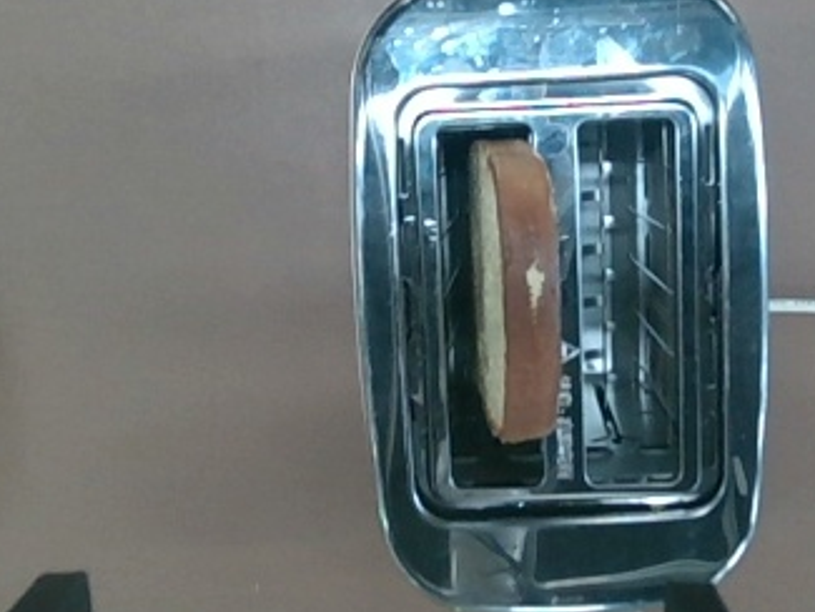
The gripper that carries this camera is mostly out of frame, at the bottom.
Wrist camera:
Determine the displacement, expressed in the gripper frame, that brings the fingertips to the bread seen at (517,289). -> Right 3.3 cm / up 2.9 cm / forward 15.5 cm.
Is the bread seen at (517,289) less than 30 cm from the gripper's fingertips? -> Yes.
